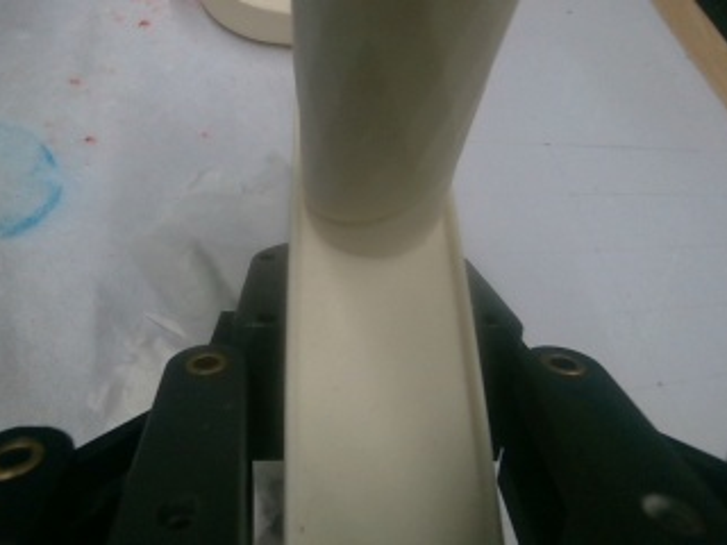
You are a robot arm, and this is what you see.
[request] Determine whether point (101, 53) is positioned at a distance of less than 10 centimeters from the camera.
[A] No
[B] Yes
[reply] [A] No
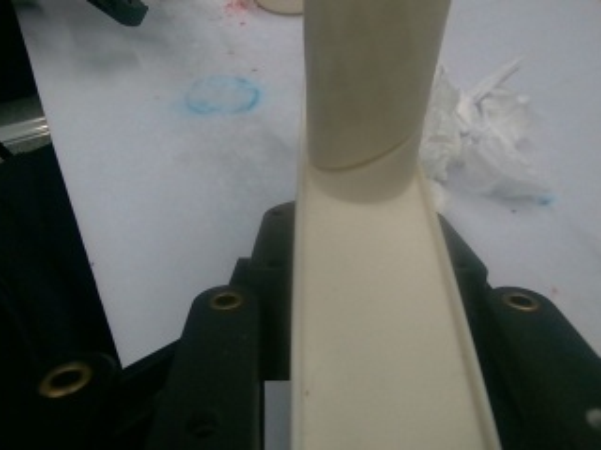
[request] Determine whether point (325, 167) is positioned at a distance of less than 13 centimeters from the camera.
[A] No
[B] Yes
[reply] [B] Yes
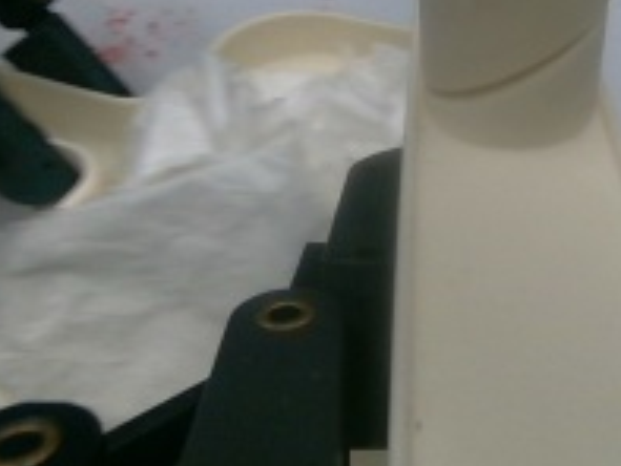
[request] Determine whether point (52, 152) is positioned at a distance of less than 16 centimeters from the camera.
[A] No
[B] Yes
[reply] [A] No
